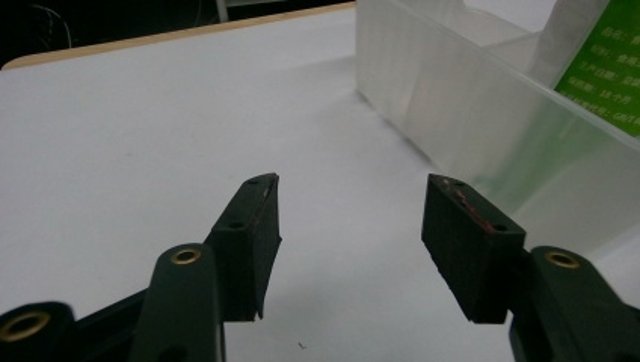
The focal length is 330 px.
Depth check: which is nearer the camera, pixel (15, 276) or pixel (270, 118)?
Pixel (15, 276) is closest.

Range to pixel (252, 136)?
About 26.8 centimetres.

Distance between pixel (270, 118) and pixel (252, 136) please
Best guess: 2.7 centimetres.

Estimate how far from the lens pixel (195, 196) is.
Around 22.4 centimetres.

Camera-to-pixel (192, 134) range?
It's about 26.8 centimetres away.

